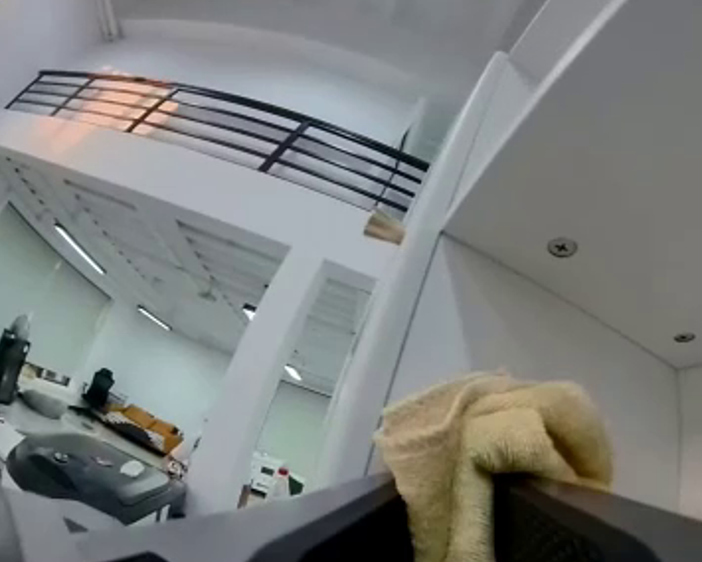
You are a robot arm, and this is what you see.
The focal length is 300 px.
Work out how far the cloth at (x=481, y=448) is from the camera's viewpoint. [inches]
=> 2.8 inches.
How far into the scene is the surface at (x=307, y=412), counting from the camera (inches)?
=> 218.6 inches.
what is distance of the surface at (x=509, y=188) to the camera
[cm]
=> 11.1 centimetres.
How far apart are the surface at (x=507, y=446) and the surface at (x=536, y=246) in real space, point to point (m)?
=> 0.100 metres.
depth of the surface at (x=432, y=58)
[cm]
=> 264.2 centimetres.
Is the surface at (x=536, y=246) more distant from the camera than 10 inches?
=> No.
